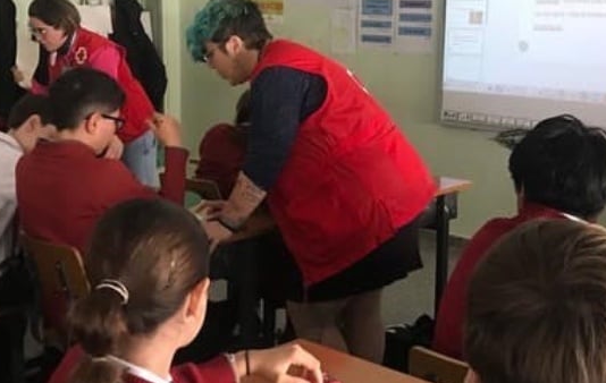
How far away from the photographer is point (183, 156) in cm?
365

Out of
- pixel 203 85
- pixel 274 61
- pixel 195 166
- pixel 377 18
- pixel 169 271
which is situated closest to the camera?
pixel 169 271

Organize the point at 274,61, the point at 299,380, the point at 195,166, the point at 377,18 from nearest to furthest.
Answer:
the point at 299,380
the point at 274,61
the point at 195,166
the point at 377,18

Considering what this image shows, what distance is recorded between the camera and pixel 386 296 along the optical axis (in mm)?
5073

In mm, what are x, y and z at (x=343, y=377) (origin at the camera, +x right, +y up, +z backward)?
(76, -351, -2025)

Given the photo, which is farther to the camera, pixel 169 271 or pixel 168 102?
pixel 168 102

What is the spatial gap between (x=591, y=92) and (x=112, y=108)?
9.14 ft

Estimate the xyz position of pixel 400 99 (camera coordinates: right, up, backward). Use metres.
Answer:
(0.55, 0.52, -6.12)

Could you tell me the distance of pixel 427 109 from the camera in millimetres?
6007

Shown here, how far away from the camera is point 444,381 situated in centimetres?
208

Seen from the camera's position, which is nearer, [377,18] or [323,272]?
[323,272]

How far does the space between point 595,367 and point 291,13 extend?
5865mm

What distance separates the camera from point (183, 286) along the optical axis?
1574 mm

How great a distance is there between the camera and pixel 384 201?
3153mm

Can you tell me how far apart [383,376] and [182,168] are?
1765 millimetres

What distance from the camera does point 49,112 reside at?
10.4 feet

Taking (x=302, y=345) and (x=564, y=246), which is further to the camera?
(x=302, y=345)

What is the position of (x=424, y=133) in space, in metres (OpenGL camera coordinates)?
(0.68, 0.32, -6.02)

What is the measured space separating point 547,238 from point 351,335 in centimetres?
245

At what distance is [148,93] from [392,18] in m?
1.60

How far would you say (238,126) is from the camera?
396 centimetres

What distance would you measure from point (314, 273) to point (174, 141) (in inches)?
42.3

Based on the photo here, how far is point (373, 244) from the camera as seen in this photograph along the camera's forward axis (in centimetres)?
318
